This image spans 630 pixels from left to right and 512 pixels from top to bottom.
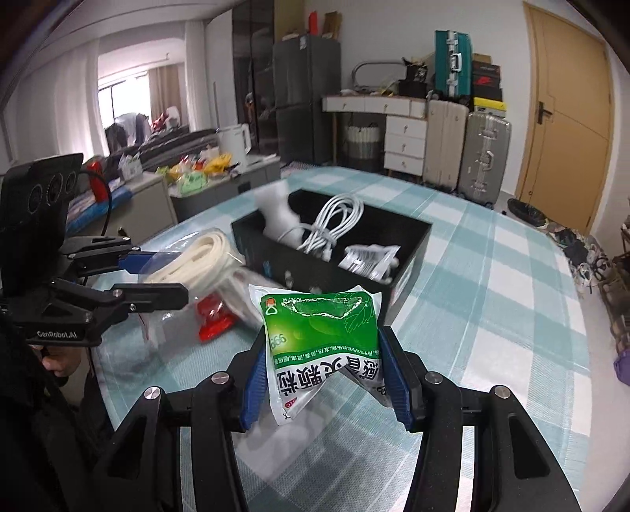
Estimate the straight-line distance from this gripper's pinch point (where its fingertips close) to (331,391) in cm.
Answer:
7.2

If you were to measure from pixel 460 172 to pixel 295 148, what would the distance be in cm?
163.2

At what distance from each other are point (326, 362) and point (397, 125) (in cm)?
202.5

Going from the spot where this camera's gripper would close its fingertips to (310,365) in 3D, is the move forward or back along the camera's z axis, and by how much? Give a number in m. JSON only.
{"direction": "back", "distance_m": 0.031}

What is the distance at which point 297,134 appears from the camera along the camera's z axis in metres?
2.164

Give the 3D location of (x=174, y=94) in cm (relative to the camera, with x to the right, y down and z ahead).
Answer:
(-270.0, -316.3, 273.5)

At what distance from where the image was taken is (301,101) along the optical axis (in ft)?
6.250

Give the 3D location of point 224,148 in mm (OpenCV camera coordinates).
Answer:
(-510, -618, 1012)

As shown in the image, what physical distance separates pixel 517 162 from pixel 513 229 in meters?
1.917

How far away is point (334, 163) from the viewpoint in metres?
2.260

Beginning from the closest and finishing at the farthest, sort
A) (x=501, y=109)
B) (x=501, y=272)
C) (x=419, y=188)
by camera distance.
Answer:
(x=501, y=272) → (x=419, y=188) → (x=501, y=109)

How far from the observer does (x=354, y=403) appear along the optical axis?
165mm

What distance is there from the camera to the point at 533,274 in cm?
27.6

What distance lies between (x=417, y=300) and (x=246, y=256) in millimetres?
191

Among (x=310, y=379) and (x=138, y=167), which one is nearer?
(x=310, y=379)

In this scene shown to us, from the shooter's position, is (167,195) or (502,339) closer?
(502,339)

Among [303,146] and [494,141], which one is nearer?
[494,141]

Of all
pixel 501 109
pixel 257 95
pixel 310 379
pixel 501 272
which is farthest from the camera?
pixel 257 95

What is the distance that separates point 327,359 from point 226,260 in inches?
3.83

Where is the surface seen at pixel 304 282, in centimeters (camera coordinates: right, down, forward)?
(-1.9, 0.9, 21.1)

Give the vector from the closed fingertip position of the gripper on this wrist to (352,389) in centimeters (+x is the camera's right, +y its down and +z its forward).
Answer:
(2.0, 5.5, 4.5)

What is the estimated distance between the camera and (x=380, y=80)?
1.694 metres

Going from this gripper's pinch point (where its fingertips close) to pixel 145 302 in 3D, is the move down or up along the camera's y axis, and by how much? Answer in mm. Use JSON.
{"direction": "up", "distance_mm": 18}

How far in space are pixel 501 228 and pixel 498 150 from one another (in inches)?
56.21

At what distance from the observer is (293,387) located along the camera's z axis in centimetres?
9.7

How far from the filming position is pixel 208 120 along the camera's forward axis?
2717mm

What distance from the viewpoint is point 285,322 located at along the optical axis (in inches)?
4.24
